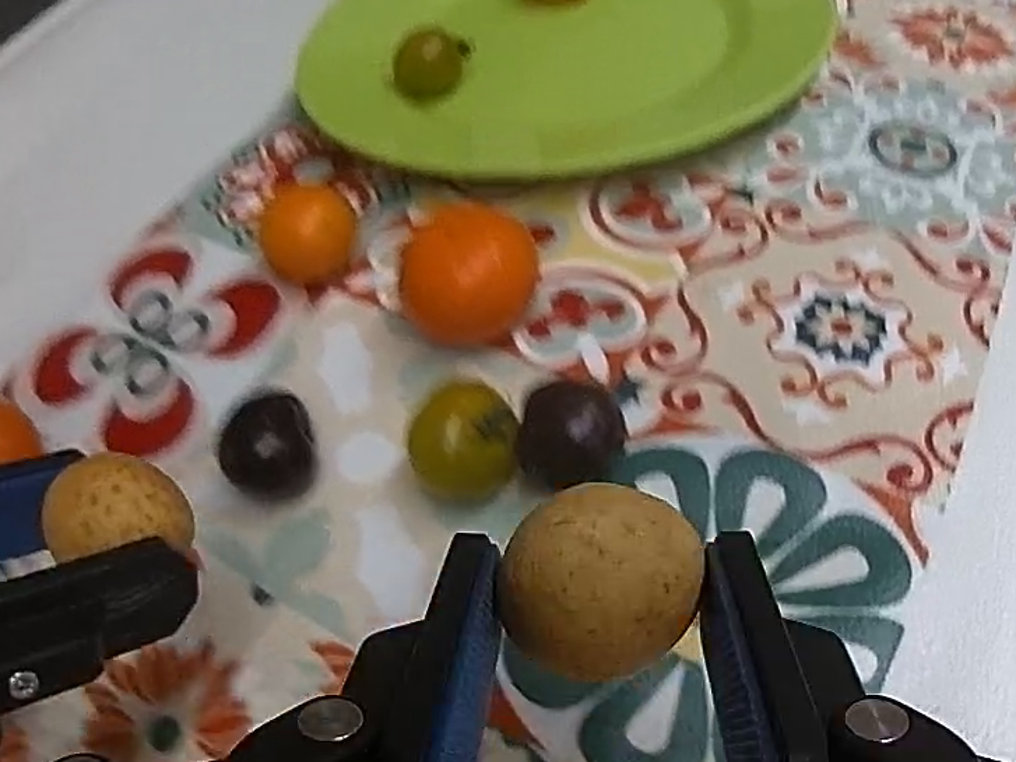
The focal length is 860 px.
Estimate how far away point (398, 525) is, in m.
0.209
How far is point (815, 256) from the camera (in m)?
0.258
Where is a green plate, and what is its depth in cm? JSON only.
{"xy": [709, 21], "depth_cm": 34.3}
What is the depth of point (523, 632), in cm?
11.0
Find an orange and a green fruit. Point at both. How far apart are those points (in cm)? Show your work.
Orange: pixel (467, 267), depth ≈ 22.5 cm
Green fruit: pixel (467, 432), depth ≈ 19.9 cm
Gap across the image ≈ 4.0 cm
Depth gap = 22.5 - 19.9 = 2.6 cm
Total distance = √(gap across the image² + depth gap²) = √(4.0² + 2.6²) = 4.8 cm
